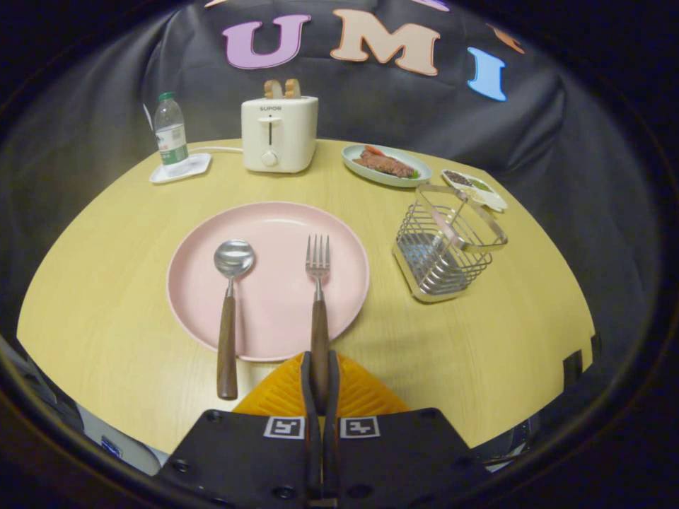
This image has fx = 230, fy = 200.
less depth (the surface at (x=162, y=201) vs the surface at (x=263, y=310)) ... the surface at (x=263, y=310)
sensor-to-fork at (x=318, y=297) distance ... 19.3 cm
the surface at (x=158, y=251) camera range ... 23.3 cm
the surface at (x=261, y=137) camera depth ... 33.2 cm
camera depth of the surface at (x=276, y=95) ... 33.7 cm
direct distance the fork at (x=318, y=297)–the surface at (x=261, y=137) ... 32.6 cm
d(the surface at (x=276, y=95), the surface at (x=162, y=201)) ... 31.6 cm
